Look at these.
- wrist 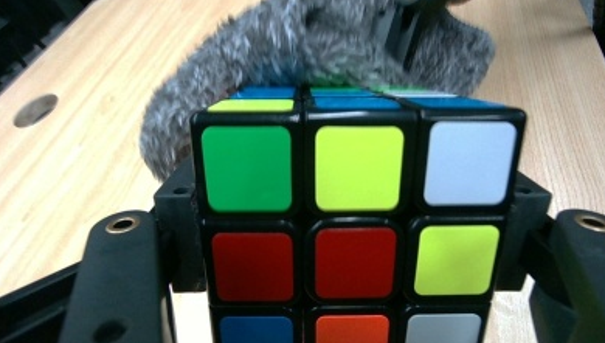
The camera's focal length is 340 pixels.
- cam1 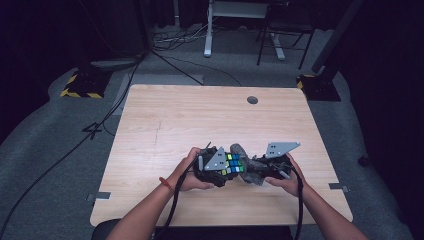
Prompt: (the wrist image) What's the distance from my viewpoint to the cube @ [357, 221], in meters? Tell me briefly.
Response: 0.064 meters, roughly.

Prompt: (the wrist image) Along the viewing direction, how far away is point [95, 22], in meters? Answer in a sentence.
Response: I'd estimate 0.474 meters.

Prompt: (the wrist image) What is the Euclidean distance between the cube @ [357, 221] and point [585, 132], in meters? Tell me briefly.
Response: About 0.211 meters, straight-line.

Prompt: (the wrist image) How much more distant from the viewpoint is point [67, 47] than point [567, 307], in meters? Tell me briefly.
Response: Approximately 0.387 meters.

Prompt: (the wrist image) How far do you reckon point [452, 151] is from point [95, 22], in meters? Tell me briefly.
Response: 0.560 meters or so.

